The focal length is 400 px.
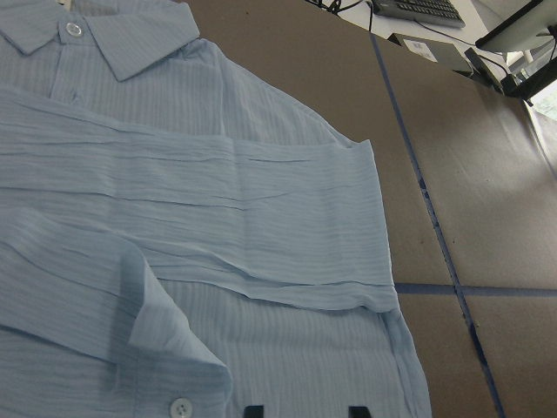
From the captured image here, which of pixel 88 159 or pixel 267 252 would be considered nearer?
pixel 88 159

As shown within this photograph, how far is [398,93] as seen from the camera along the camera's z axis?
1.749 feet

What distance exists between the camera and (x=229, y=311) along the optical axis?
0.881 ft

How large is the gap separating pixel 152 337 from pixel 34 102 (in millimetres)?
181

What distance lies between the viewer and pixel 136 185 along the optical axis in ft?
0.929

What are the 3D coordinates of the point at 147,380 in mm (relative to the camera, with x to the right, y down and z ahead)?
(-72, 93, 223)

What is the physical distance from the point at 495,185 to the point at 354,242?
0.294 meters

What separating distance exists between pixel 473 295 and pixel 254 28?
36.4cm

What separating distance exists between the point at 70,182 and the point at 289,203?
16.6 centimetres

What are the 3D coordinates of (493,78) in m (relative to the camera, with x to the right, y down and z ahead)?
(0.399, -0.247, 0.753)

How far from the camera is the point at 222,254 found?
28.6 centimetres

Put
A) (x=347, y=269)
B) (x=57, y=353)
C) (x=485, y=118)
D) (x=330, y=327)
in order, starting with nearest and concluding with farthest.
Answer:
(x=57, y=353)
(x=330, y=327)
(x=347, y=269)
(x=485, y=118)

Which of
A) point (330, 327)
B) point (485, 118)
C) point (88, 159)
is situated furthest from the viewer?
point (485, 118)

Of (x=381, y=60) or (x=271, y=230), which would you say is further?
(x=381, y=60)

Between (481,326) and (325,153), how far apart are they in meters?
0.223

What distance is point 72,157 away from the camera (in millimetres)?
271

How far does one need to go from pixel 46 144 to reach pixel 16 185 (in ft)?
0.122

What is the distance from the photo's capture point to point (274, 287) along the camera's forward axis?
0.294 m

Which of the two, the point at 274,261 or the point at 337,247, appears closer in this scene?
the point at 274,261

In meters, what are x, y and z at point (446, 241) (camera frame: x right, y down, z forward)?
(0.176, 0.032, 0.425)

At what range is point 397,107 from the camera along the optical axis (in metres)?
0.514

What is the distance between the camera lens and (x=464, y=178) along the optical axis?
0.507 m

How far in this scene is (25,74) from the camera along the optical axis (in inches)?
11.18
